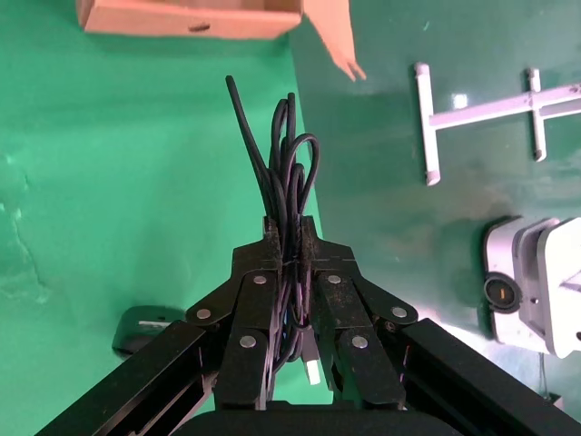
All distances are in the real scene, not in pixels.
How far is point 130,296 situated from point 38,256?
0.074 metres

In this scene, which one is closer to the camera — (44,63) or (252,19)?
(44,63)

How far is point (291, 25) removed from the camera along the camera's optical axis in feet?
1.165

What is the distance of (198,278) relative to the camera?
0.342 m

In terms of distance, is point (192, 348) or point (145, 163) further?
point (145, 163)

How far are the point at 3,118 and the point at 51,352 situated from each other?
172 millimetres

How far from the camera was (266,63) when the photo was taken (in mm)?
380

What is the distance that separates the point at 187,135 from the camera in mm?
336

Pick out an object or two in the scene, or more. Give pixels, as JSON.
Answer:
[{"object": "mouse", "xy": [142, 330]}, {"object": "USB plug", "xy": [313, 368]}]

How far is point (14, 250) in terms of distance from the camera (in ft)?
0.867

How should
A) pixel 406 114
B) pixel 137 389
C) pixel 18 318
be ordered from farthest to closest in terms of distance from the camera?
pixel 406 114 → pixel 18 318 → pixel 137 389

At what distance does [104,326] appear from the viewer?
298mm

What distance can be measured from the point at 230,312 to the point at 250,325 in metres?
0.010

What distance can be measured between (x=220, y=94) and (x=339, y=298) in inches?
11.42

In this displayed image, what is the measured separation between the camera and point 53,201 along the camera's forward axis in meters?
0.278

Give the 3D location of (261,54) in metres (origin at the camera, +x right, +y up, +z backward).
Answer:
(-0.028, 0.156, -0.378)

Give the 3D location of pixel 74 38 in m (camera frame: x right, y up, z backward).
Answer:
(-0.162, 0.135, -0.286)

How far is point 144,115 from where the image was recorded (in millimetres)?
315
